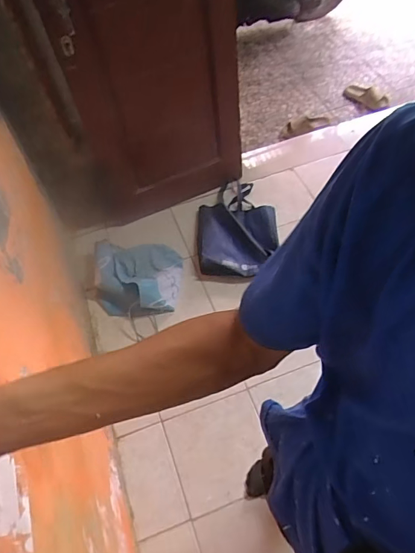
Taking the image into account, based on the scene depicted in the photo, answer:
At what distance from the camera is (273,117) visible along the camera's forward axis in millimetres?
2370

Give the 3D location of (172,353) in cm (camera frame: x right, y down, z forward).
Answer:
(-3.1, 6.9, 39.1)

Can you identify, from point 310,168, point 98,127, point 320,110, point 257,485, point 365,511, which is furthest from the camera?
point 320,110

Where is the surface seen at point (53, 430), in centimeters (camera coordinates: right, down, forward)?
(-12.4, 12.4, 34.8)

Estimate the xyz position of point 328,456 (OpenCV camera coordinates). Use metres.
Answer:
(0.124, 0.185, 0.444)

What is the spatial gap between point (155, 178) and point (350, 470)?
59.94 inches

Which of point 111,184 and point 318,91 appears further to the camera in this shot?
point 318,91

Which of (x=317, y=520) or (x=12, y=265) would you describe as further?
(x=12, y=265)

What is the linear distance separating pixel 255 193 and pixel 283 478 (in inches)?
60.48

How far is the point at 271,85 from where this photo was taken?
2.506 meters

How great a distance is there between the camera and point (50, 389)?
350mm

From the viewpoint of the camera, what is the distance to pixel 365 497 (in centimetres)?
39.8

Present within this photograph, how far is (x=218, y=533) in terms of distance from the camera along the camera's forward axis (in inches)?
47.08

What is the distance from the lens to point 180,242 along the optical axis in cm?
178.5

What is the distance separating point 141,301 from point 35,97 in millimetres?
736

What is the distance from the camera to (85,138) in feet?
5.019

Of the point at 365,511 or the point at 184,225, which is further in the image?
the point at 184,225

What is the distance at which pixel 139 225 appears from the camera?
6.048ft

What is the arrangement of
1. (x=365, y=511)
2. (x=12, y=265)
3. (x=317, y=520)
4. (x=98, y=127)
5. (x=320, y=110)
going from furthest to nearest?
(x=320, y=110) > (x=98, y=127) > (x=12, y=265) > (x=317, y=520) > (x=365, y=511)

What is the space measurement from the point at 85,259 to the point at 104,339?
1.618ft

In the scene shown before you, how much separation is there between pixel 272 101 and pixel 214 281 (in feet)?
4.323

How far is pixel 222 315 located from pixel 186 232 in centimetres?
140.3

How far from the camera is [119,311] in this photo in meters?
1.644
